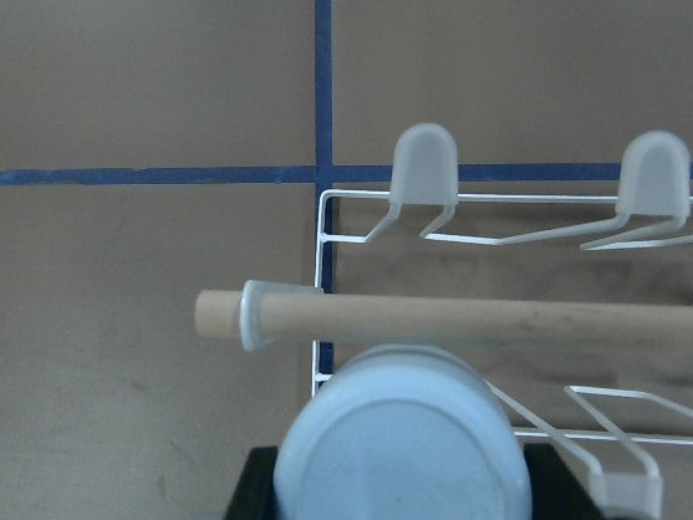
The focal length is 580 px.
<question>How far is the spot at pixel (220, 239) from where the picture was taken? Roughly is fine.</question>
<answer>That's 345 mm.</answer>
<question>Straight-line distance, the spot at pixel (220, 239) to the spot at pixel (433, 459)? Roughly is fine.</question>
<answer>I'd say 242 mm.</answer>
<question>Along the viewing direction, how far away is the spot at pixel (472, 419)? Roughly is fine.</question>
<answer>Somewhere near 129 mm.</answer>
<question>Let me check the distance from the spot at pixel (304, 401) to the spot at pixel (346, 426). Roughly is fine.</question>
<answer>That's roughly 207 mm.</answer>
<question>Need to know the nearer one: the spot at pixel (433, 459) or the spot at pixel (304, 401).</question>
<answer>The closer one is the spot at pixel (433, 459).</answer>
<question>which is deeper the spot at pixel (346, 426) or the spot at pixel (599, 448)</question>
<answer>The spot at pixel (599, 448).</answer>
